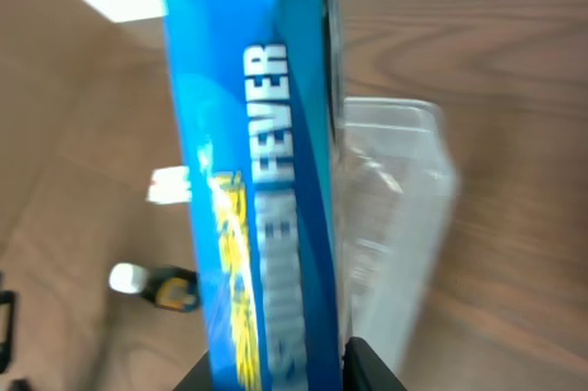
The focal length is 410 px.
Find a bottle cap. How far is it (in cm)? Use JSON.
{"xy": [128, 276], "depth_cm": 44.3}
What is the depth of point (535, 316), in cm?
30.8
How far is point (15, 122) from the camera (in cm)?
91.7
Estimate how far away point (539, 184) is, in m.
0.334
